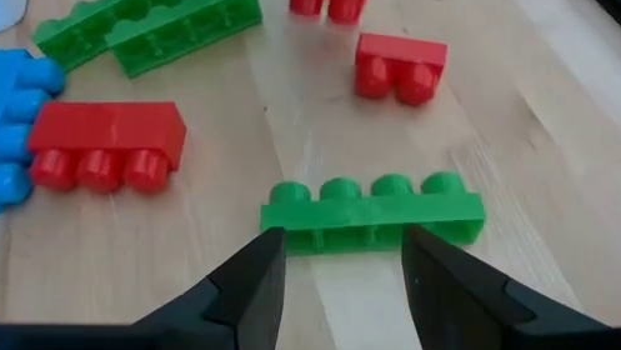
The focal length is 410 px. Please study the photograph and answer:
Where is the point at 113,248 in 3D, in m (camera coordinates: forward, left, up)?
(0.259, 0.128, -0.047)

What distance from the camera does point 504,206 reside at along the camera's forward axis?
26.1 centimetres

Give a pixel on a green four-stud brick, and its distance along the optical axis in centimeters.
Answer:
[372,215], 23.0 centimeters

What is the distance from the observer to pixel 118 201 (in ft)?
0.902

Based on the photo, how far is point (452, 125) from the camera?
29.2 cm

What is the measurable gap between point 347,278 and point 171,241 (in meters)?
0.114

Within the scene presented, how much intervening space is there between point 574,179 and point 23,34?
18.45 inches

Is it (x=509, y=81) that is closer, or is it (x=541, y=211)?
(x=541, y=211)

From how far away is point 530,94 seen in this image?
11.90 inches

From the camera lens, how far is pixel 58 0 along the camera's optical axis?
0.386m

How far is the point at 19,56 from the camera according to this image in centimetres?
30.3

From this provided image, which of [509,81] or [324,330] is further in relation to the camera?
[509,81]

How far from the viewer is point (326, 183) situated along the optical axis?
0.251 meters

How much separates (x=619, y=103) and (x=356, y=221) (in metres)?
0.225

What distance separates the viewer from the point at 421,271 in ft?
0.295

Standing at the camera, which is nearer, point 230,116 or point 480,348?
point 480,348

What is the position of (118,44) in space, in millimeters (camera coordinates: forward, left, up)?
(305, 148, 100)

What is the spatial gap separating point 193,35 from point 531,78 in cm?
27.0
